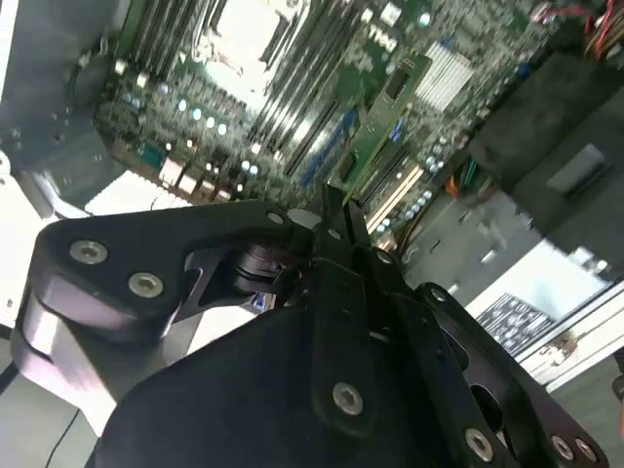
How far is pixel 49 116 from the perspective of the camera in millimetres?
296

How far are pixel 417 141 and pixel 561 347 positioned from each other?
0.347 meters

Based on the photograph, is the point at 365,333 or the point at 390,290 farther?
the point at 390,290

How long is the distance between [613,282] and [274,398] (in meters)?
0.288

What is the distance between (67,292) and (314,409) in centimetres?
4.6

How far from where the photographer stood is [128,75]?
0.335 meters

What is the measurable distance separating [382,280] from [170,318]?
0.065 meters

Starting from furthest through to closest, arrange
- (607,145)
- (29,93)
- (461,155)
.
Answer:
(461,155) > (29,93) > (607,145)

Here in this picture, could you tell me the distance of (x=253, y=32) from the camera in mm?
319

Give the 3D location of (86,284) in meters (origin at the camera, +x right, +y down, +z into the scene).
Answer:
(-0.039, 0.009, 0.066)

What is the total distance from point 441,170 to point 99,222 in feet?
1.129

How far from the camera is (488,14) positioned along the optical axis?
30.9 cm

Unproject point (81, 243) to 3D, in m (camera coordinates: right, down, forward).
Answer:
(-0.043, 0.002, 0.072)

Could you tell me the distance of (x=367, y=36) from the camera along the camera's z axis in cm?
32.2

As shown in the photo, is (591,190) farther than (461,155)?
No

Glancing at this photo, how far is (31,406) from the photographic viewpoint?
5.441ft

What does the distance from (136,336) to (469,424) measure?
6.2cm

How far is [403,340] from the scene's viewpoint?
0.290 ft

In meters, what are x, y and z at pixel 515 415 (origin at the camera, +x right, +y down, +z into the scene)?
(0.048, 0.043, 0.090)

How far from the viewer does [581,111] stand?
0.787ft

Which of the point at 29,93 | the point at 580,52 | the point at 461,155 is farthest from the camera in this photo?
the point at 461,155

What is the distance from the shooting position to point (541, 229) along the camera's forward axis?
24.8 cm

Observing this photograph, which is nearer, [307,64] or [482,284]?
[482,284]
